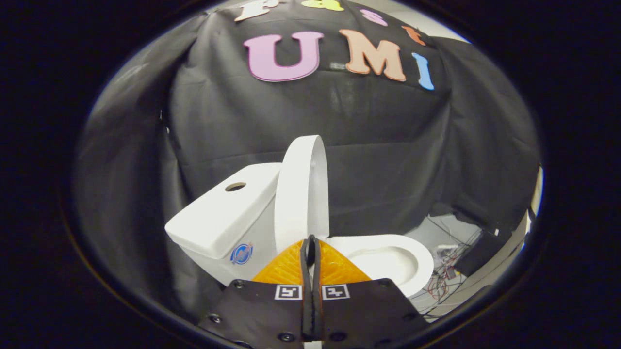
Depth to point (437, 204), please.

Maybe 1.034 m.

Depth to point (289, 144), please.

Maybe 0.601 m.

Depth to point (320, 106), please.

Maybe 0.558 m.

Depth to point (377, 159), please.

Maybe 0.715 m.

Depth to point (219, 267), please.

Maybe 0.174 m.

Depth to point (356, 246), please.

Maybe 0.448 m.

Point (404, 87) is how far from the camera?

Around 0.552 m.

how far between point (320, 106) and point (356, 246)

Just about 0.590 m.

